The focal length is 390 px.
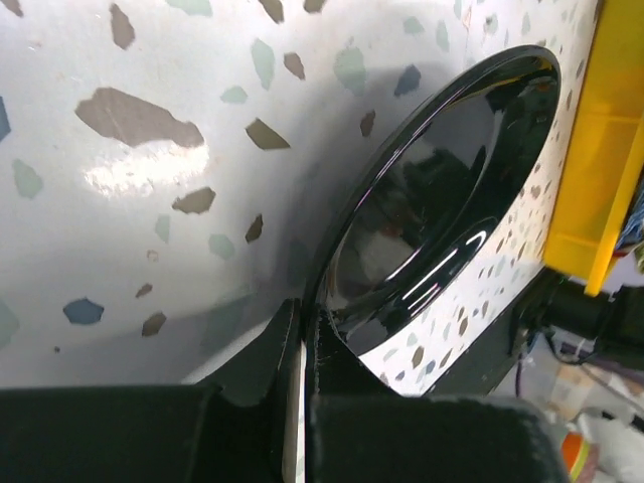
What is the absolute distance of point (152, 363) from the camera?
123 millimetres

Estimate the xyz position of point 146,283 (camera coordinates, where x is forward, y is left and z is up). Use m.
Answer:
(0.113, 0.053, -0.011)

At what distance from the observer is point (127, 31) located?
0.295 feet

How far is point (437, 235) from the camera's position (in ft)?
0.675

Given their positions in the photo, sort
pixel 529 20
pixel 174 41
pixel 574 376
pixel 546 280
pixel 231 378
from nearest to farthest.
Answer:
1. pixel 231 378
2. pixel 174 41
3. pixel 529 20
4. pixel 546 280
5. pixel 574 376

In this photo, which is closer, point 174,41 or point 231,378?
point 231,378

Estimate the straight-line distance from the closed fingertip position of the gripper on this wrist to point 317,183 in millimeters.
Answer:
48

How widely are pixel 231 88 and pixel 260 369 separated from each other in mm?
79

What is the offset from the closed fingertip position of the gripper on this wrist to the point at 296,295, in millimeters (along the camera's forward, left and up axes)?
(14, 5, 4)

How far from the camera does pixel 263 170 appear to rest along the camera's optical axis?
5.12 inches

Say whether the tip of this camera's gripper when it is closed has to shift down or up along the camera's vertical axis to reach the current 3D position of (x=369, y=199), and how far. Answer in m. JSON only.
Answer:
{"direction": "up", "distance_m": 0.043}

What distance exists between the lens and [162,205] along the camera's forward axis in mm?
109

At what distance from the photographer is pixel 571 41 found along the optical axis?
11.66 inches

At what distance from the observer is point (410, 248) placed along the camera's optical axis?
19.8 centimetres

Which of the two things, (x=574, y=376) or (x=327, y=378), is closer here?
(x=327, y=378)

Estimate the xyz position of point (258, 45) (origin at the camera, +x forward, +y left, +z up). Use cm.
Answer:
(11.5, 2.1, 5.8)

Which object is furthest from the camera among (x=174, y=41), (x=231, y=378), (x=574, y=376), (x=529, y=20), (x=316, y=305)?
(x=574, y=376)

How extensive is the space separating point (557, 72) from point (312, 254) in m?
0.116

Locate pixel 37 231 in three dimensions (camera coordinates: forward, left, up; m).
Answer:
(0.090, 0.067, 0.003)

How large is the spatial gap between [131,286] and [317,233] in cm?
7.3

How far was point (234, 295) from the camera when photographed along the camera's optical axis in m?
0.139

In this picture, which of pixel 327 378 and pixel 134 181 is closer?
pixel 327 378

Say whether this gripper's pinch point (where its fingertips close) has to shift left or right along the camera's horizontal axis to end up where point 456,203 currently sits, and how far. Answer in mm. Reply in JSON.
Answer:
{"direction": "right", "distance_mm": 74}

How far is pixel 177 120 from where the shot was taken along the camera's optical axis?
105mm

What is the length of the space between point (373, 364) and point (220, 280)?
0.434ft

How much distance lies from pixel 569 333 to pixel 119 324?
517mm

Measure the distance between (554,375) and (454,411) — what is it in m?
0.960
